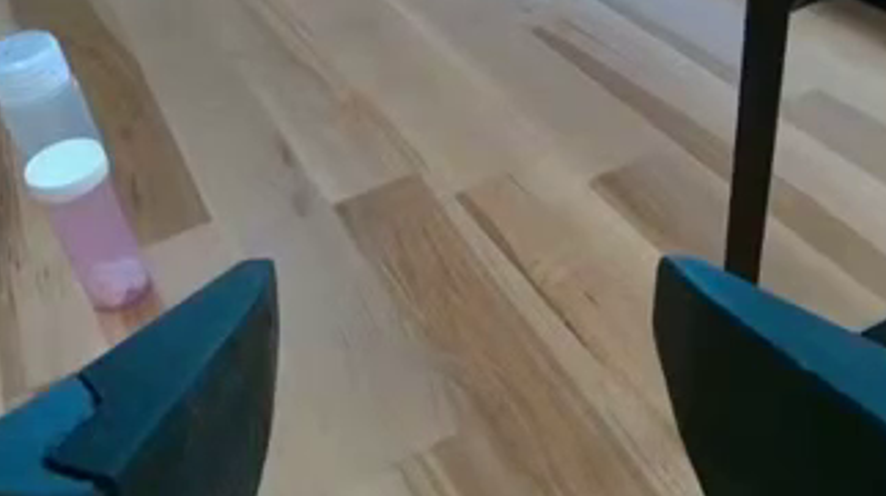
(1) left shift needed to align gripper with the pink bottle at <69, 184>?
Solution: yep
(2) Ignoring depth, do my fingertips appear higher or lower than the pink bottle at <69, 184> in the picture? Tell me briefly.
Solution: In the picture, the fingertips appear lower than the pink bottle at <69, 184>.
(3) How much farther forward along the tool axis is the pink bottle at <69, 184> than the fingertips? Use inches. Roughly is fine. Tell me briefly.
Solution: About 7 in, forward only.
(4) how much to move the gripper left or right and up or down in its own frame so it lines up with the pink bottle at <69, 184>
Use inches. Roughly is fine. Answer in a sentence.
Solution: Move the gripper 5 in to the left and 2 in down.
